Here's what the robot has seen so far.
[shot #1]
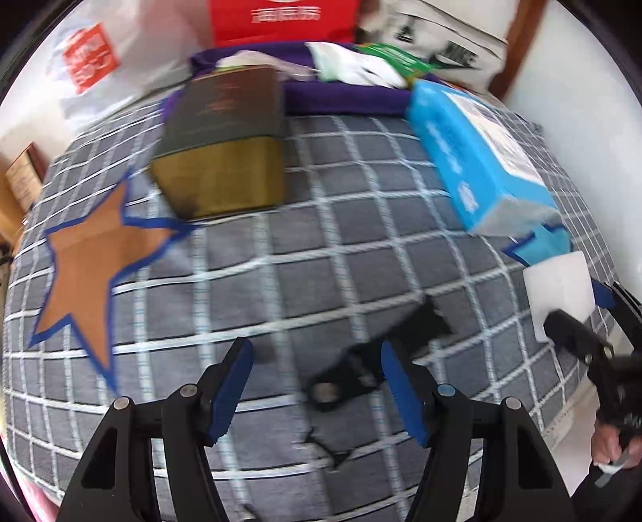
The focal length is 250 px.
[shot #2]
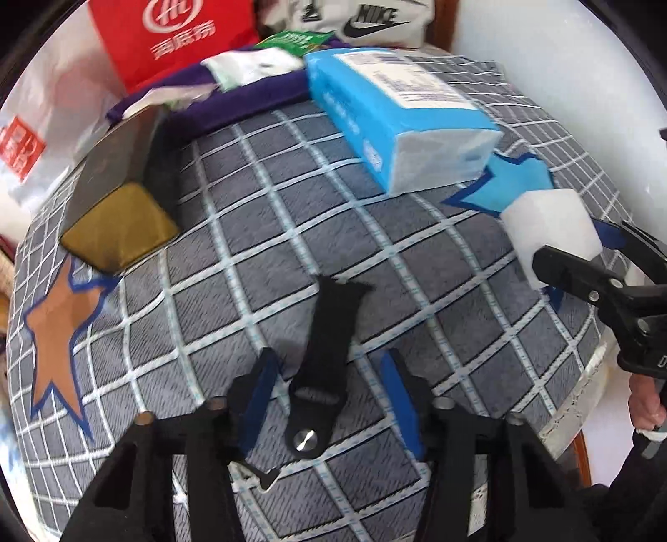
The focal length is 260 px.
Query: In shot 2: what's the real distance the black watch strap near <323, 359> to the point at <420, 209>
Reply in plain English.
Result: About 110 mm apart.
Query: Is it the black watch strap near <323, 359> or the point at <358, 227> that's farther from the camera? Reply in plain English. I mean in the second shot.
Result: The farther one is the point at <358, 227>.
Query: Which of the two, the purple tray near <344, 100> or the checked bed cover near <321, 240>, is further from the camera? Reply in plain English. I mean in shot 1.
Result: My answer is the purple tray.
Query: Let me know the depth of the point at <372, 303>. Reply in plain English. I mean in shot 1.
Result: It's 140 mm away.
